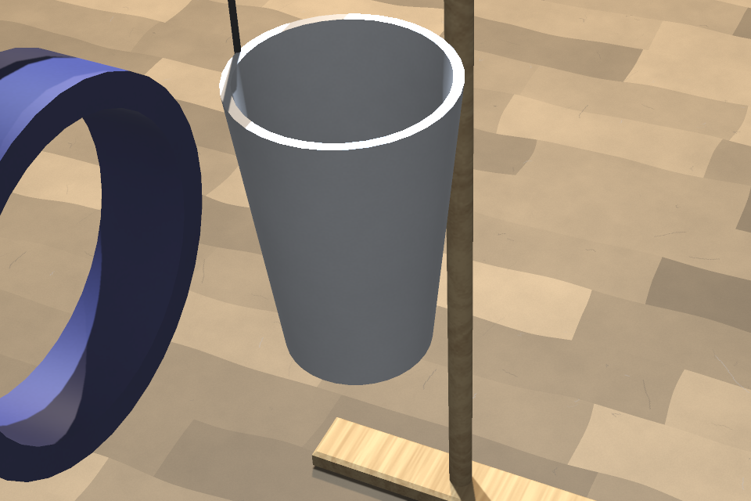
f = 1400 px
How far into the scene is the cup located at (349, 199), counting from the camera?
A: 597 millimeters
B: 974 millimeters
C: 366 millimeters
D: 225 millimeters
Answer: C
What's the camera's distance to the spot at (505, 168)?
A: 2343 millimeters
B: 1493 millimeters
C: 952 millimeters
D: 3677 millimeters
Answer: C
Not the pixel distance, the real one: how far is the cup located at (349, 199) from the spot at (197, 60)?
A: 428 millimeters
B: 729 millimeters
Answer: B
Tell me whether the spot at (701, 10) is closer to the camera than the spot at (88, 459).
A: Yes
B: No
Answer: B
distance from camera to the spot at (384, 461)?
A: 349 millimeters
B: 509 millimeters
C: 240 millimeters
D: 742 millimeters
Answer: D
In this picture, how far from the camera is the spot at (197, 60)?
A: 2216 millimeters
B: 1072 millimeters
Answer: B
Depth-wise, the spot at (508, 189) or the spot at (465, 398): which comes first?
A: the spot at (508, 189)
B: the spot at (465, 398)
Answer: B
